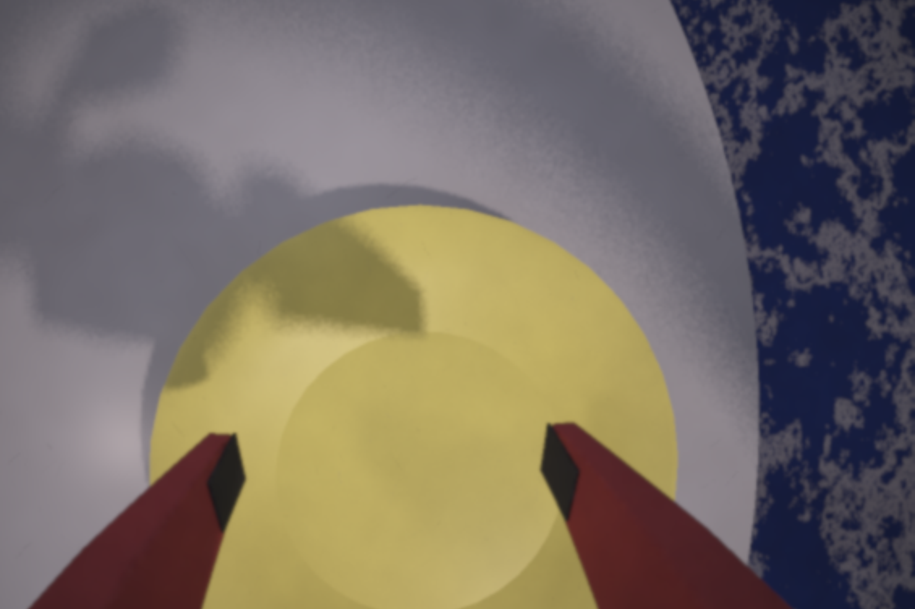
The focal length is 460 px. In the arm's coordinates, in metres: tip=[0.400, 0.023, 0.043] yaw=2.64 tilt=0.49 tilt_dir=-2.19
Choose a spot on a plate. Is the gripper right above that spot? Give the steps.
Plate: pixel (410, 459)
Where the gripper would land: (382, 439)
Gap right in the picture ≈ 0.010 m
Gap up in the picture ≈ -0.007 m
Picture right, in the arm's axes = (cos(yaw), sin(yaw)) = (cos(2.64), sin(2.64)) = (-0.877, 0.481)
Picture up, in the arm's axes = (-sin(yaw), cos(yaw)) = (-0.481, -0.877)
Move = gap right × picture right + gap up × picture up = 0.010 × (-0.877, 0.481) + (-0.007) × (-0.481, -0.877) = (-0.005, 0.011) m
New position = tip + move = (0.400, 0.023) + (-0.005, 0.011) = (0.395, 0.034) m
Length of the move = √((-0.005)² + 0.011²) = 0.012 m
Lined up (within 0.02 m)? 0.012 < 0.02, so yes
